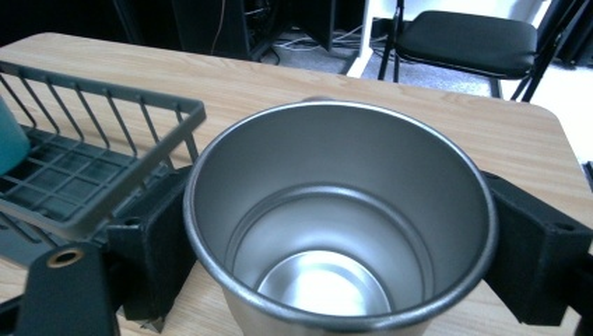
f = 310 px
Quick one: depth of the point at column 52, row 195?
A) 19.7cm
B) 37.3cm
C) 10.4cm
A)
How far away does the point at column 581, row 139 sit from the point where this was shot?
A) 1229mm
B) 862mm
A)
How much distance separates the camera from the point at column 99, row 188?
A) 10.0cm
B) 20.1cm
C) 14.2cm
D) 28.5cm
B)
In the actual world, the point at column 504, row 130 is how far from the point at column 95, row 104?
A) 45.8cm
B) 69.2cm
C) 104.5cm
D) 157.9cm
A)
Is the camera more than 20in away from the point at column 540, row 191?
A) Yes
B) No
B)
